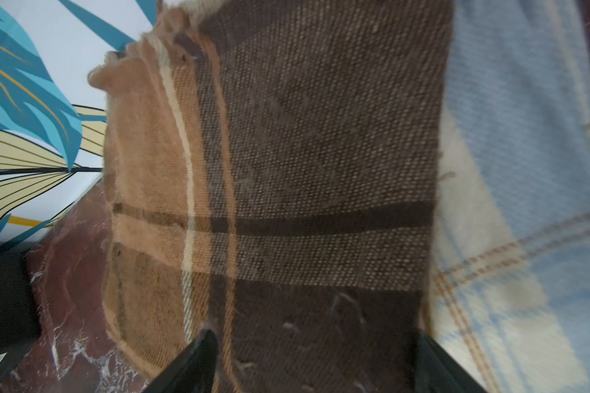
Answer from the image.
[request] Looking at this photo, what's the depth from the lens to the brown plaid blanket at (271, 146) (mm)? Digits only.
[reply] 113
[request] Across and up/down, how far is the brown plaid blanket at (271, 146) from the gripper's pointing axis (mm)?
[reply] left: 20, up: 62
